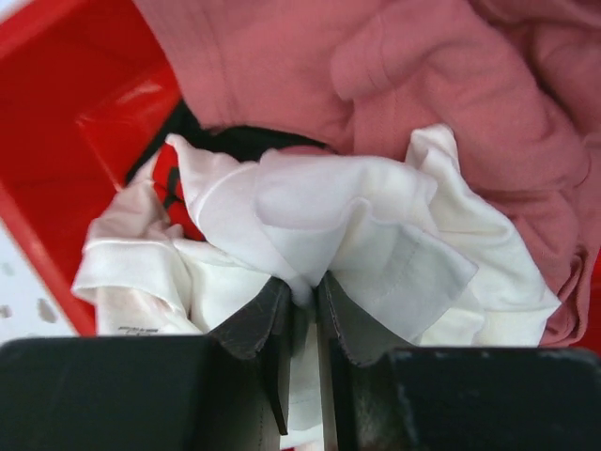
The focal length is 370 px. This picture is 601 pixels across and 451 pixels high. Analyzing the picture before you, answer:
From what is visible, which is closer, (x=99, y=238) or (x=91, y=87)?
(x=99, y=238)

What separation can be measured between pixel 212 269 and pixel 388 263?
0.07 meters

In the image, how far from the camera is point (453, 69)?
13.8cm

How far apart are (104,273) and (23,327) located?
18.3 cm

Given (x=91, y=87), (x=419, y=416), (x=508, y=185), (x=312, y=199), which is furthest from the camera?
(x=91, y=87)

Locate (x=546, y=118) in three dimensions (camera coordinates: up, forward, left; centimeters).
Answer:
(4.4, 14.3, -9.3)

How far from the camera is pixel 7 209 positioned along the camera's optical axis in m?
0.18

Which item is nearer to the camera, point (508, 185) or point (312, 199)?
point (312, 199)

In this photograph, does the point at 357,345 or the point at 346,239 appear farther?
the point at 346,239

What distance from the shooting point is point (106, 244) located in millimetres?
167

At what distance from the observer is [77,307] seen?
18.4cm

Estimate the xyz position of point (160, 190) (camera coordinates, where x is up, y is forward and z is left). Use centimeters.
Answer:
(2.2, 19.3, 7.8)

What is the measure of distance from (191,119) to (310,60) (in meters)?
0.08

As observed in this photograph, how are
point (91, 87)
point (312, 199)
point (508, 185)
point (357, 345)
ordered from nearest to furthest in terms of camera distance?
1. point (357, 345)
2. point (312, 199)
3. point (508, 185)
4. point (91, 87)

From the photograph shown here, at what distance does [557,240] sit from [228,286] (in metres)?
0.14

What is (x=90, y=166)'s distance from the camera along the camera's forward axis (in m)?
0.23

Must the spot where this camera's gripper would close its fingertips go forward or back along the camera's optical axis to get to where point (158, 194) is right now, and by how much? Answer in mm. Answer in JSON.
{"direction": "forward", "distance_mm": 45}

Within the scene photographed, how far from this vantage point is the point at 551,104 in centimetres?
14.4

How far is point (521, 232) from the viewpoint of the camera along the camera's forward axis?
15.5cm

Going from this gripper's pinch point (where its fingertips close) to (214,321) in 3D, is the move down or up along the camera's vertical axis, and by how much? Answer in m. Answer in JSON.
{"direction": "down", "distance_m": 0.020}

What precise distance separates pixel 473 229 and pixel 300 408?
96mm

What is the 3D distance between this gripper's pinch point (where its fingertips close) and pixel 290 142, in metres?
0.09

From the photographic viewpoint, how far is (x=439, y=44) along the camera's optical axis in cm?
13.4

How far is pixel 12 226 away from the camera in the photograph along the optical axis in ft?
0.58

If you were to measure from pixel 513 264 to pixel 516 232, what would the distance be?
0.047 feet

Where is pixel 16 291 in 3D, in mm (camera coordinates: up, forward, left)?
(-45, 274, 219)

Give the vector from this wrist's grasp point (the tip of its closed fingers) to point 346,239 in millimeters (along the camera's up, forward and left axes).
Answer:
(15, -19, -15)
